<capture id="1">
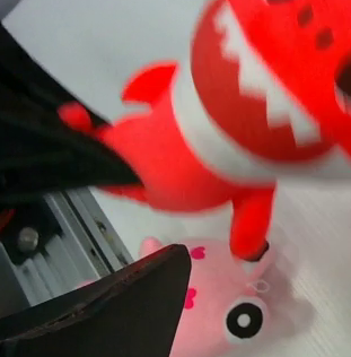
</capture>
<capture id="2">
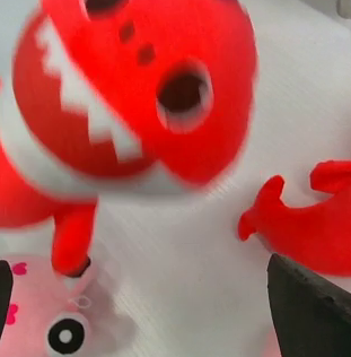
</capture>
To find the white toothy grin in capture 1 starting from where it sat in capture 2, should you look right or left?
right
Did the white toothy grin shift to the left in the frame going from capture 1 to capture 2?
yes
